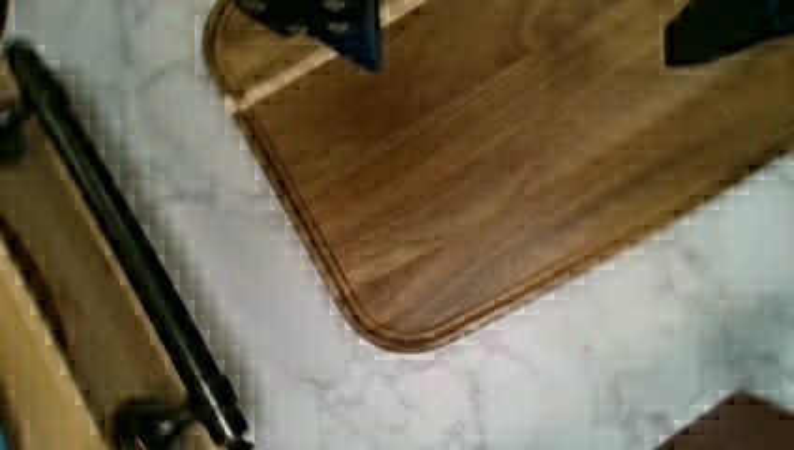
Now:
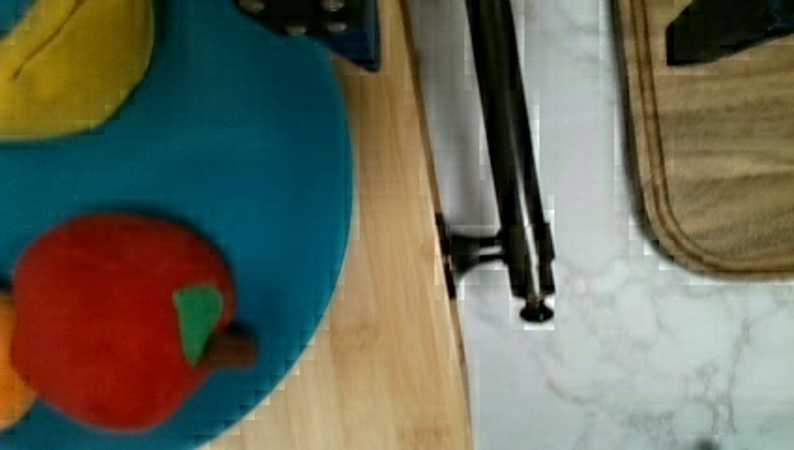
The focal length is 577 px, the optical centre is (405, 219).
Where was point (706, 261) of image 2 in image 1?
[407, 340]
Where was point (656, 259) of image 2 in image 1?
[380, 350]
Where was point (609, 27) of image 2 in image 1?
[274, 187]
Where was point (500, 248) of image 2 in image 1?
[190, 411]
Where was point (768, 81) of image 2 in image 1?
[396, 186]
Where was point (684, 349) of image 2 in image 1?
[432, 416]
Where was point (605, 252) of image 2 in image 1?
[339, 361]
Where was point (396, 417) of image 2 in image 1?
out of view
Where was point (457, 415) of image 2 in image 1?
out of view
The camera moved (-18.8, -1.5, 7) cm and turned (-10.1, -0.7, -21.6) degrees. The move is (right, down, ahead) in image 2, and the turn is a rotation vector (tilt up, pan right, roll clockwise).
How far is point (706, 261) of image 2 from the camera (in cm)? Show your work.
Match in image 1: (407, 340)
Lens distortion: small
Corrected for the turn = (407, 340) rotated by (10.1, 0.7, 21.6) degrees = (389, 233)
Disparity in x = 389 - 706 = -317 px
Pixels from centre = 389 - 405 = -16 px
Depth = (focal length × move right - pixels from centre × move ahead) / disparity = (577 × (-18.8) - (-16) × 7) / (-317) = (-10847.6 - (-112)) / (-317) = -10735.6 / (-317) = 33.9 cm
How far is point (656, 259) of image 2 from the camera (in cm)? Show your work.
Match in image 1: (380, 350)
Lens distortion: small
Corrected for the turn = (380, 350) rotated by (10.1, 0.7, 21.6) degrees = (361, 232)
Disparity in x = 361 - 656 = -295 px
Pixels from centre = 361 - 405 = -44 px
Depth = (focal length × move right - pixels from centre × move ahead) / disparity = (577 × (-18.8) - (-44) × 7) / (-295) = (-10847.6 - (-308)) / (-295) = -10539.6 / (-295) = 35.7 cm
